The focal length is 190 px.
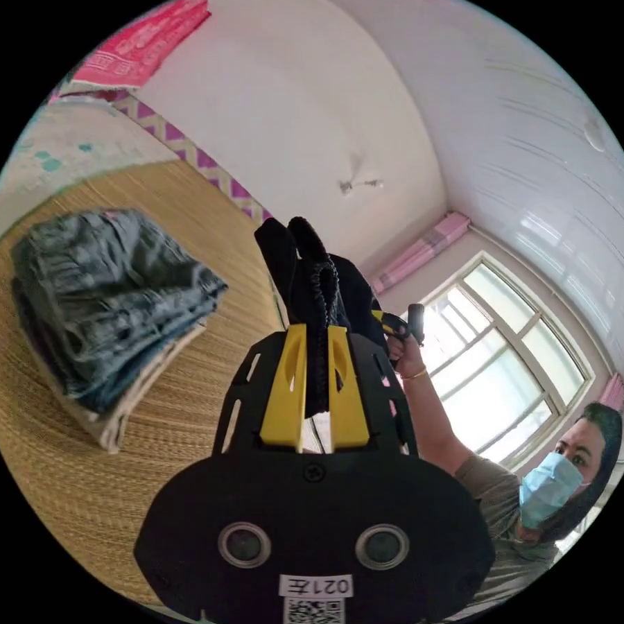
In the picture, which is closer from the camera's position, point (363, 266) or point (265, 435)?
point (265, 435)

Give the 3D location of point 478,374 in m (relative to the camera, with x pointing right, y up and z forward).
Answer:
(2.346, -0.854, 2.057)

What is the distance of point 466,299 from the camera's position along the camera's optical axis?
262.3 cm

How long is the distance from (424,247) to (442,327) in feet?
4.45

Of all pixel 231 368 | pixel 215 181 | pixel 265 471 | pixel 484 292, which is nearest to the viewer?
pixel 265 471

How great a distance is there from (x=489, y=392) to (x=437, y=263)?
7.267 feet

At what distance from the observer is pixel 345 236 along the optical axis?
2.85 meters

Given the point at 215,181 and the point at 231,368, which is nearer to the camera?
the point at 231,368

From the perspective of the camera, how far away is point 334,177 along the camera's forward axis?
213.9cm

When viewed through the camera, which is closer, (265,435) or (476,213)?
(265,435)

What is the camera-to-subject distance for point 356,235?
287.6cm

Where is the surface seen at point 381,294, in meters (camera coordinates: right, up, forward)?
(1.206, 0.313, 3.255)

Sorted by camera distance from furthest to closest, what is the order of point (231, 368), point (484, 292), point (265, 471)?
point (484, 292) > point (231, 368) > point (265, 471)

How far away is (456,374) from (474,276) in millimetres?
1732

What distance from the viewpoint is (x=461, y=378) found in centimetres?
218.6

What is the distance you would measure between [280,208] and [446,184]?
272.0cm

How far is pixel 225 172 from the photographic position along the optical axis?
5.774 ft

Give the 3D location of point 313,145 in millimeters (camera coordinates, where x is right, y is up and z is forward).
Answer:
(-3, 1927, 1797)

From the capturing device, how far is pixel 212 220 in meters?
1.30

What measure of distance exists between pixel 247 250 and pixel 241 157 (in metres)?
1.25

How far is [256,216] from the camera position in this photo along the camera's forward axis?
2247mm

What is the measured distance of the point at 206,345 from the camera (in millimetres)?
608

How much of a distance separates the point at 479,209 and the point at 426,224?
1.02 meters
